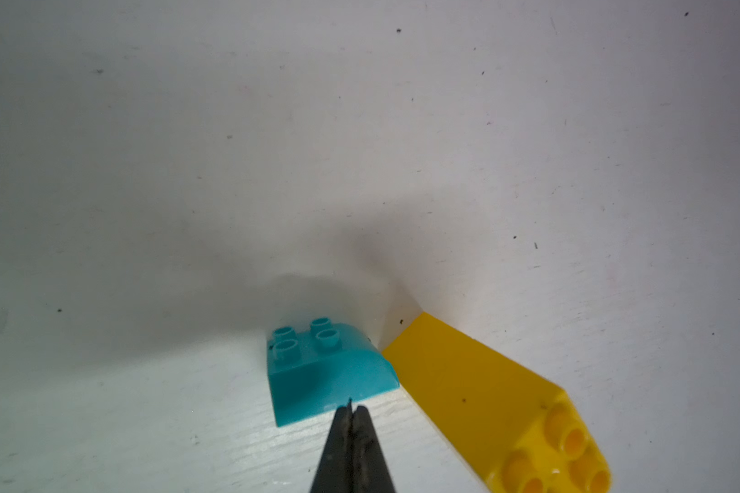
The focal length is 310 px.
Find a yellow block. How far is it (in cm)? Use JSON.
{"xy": [509, 419], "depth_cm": 8.7}
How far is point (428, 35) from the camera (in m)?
0.145
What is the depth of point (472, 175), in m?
0.156
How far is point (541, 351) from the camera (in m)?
0.177
